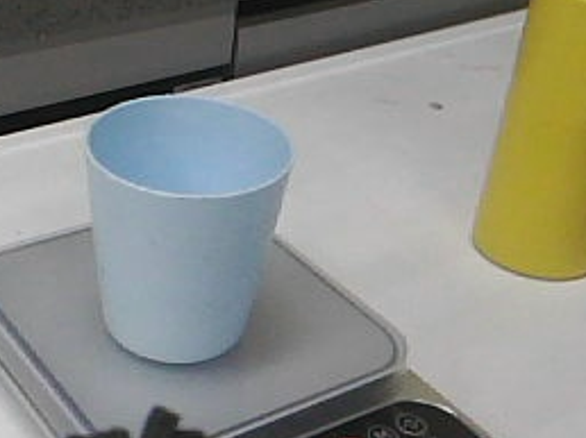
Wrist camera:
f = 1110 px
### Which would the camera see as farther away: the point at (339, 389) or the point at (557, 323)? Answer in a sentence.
The more distant is the point at (557, 323).

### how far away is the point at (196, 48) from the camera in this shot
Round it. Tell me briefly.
Roughly 28 inches from the viewpoint.

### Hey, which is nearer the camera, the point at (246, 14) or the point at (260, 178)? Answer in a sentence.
The point at (260, 178) is closer to the camera.

